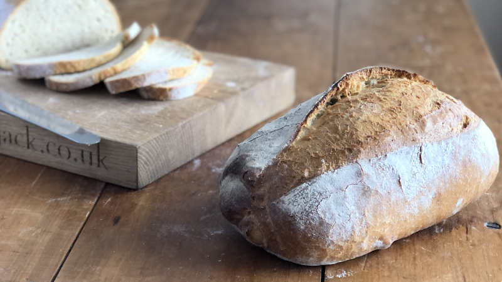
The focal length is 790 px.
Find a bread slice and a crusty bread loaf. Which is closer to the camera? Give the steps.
Bread slice: pixel (75, 57), depth ≈ 84.4 cm
Crusty bread loaf: pixel (357, 168), depth ≈ 57.9 cm
Depths: 57.9 < 84.4
Closer: crusty bread loaf
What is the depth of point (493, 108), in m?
0.889
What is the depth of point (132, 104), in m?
0.785
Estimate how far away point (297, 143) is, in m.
0.599
